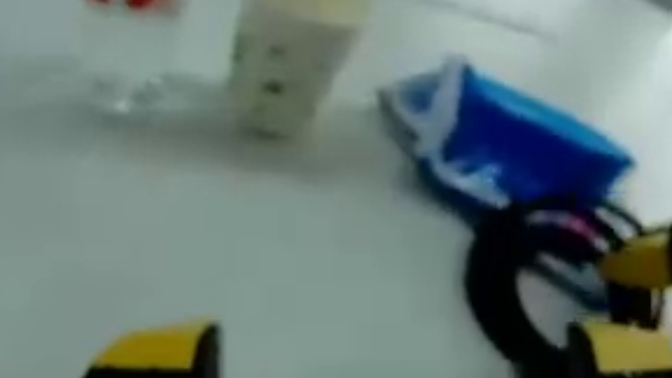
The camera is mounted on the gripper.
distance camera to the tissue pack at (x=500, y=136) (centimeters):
28.8
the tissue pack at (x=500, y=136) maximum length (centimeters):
15.1
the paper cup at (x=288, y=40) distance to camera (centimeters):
21.9
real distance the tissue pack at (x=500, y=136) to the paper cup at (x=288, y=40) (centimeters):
13.8
